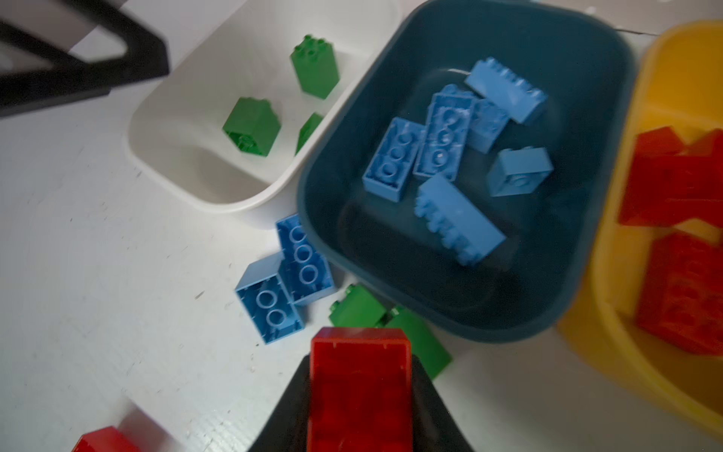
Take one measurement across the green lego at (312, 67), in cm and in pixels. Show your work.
Real size ~ 4.2 cm
Opposite edges: (295, 71), (335, 62)
Apparent size = sqrt((335 - 295)**2 + (71 - 62)**2) = 41 px
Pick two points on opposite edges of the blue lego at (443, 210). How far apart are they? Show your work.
Real size ~ 6.3 cm
Opposite edges: (419, 186), (487, 254)
Apparent size = sqrt((487 - 419)**2 + (254 - 186)**2) = 96 px
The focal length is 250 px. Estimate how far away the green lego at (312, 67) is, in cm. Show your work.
Distance from the camera = focal length * real size / apparent size = 250 * 4.2 / 41 = 25.6 cm
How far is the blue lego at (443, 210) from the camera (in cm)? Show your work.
Distance from the camera = focal length * real size / apparent size = 250 * 6.3 / 96 = 16.4 cm
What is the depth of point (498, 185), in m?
0.199
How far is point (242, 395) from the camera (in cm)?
18.3
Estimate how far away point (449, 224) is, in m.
0.181
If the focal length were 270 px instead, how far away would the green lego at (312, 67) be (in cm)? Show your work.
Distance from the camera = focal length * real size / apparent size = 270 * 4.2 / 41 = 27.7 cm
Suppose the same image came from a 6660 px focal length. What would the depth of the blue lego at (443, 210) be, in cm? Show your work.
Distance from the camera = focal length * real size / apparent size = 6660 * 6.3 / 96 = 437.1 cm
